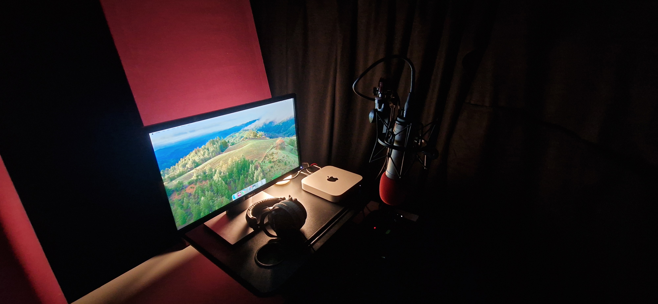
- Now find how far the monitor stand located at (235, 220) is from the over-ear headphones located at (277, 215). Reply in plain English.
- Estimated: 9.3 inches.
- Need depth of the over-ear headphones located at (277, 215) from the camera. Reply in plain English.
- That's 34.9 inches.
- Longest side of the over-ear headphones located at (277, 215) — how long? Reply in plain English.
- close to 7.3 inches
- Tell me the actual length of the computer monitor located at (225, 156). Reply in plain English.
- It comes to about 19.0 inches.
